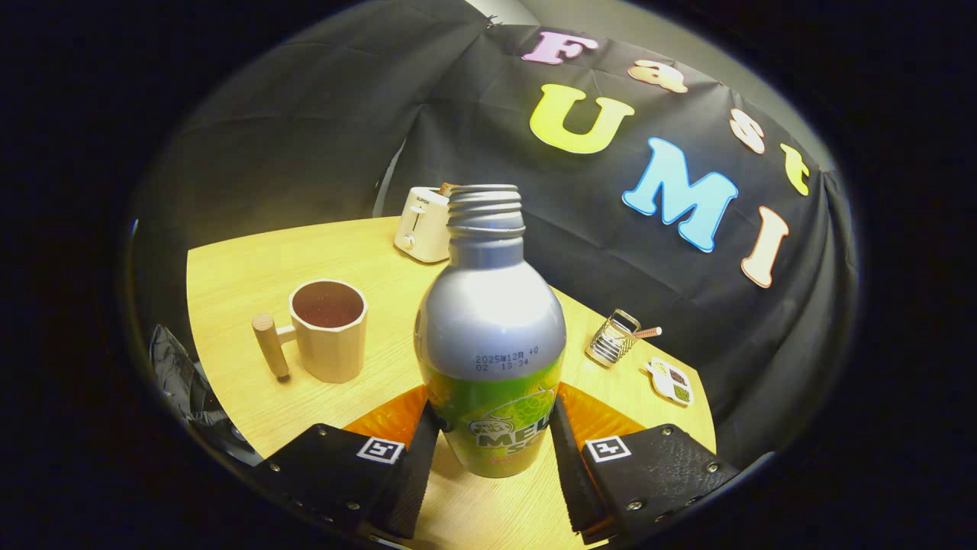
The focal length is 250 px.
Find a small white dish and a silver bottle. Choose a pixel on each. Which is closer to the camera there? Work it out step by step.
Small white dish: pixel (669, 380), depth ≈ 43.3 cm
Silver bottle: pixel (488, 336), depth ≈ 7.9 cm
Compare the depths: 7.9 < 43.3
Closer: silver bottle
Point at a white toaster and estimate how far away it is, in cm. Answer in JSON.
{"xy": [424, 223], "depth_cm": 56.1}
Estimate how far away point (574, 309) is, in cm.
64.0
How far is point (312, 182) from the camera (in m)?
0.704
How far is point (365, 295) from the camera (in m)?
0.415
